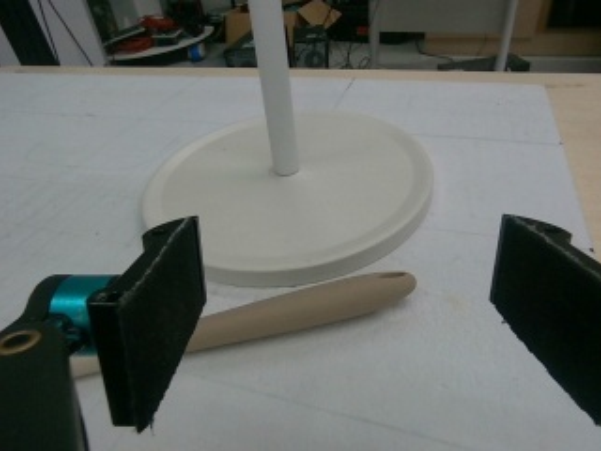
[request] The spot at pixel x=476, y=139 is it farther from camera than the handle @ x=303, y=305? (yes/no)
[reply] Yes
